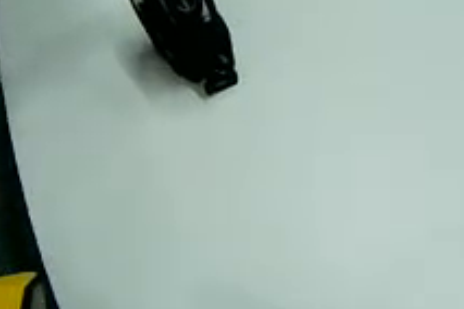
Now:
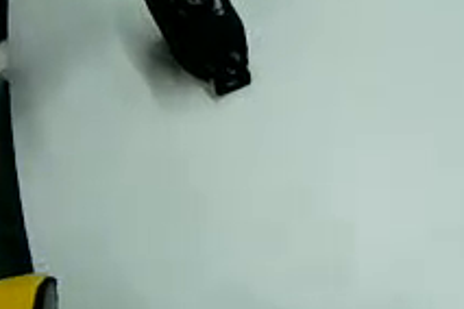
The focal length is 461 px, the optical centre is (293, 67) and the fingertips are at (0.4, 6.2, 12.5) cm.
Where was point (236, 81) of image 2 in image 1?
[225, 81]
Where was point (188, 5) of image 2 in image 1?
[179, 13]
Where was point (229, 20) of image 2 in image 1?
[216, 26]
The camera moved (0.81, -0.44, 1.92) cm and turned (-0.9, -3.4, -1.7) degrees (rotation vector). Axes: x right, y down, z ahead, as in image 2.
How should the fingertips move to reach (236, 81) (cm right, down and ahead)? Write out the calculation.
In image 1: (225, 81)
Lens distortion: small
Corrected for the turn = (225, 81) rotated by (0.9, 3.4, 1.7) degrees = (252, 72)
Shift in x = 252 - 236 = 16 px
Pixels from centre = 252 - 293 = -41 px
Depth = (focal length * move right - pixels from centre * move ahead) / shift = (461 * 0.81 - (-41) * 1.92) / 16 = (373.41 - (-78.72)) / 16 = 452.13 / 16 = 28.3 cm
Right of the camera = (x - centre x) * depth / focal length = (236 - 293) * 28.3 / 461 = -3.5 cm
Down from the camera = (y - centre y) * depth / focal length = (81 - 67) * 28.3 / 461 = 0.9 cm
Offset = (right, down, depth) - fingertips = (-3.5, 0.9, 28.3) - (0.4, 6.2, 12.5) = (-3.9, -5.3, 15.8) cm
Between the fingers? no
